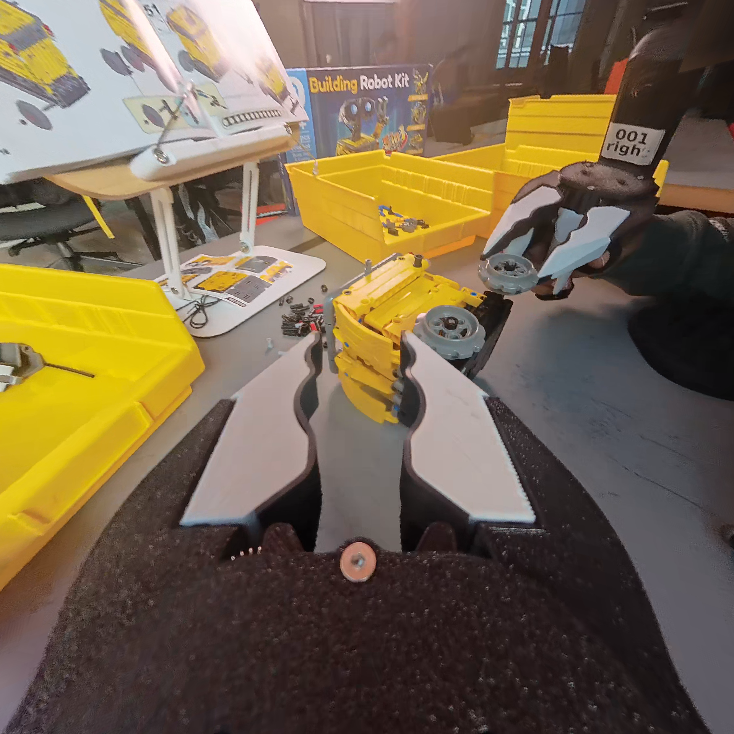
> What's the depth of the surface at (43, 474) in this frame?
roughly 16.4 cm
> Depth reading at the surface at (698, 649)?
roughly 14.6 cm
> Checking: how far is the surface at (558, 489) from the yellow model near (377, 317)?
roughly 15.7 cm
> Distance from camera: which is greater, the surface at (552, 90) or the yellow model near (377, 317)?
the surface at (552, 90)
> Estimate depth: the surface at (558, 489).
roughly 6.8 cm
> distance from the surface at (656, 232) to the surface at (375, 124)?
roughly 53.6 cm
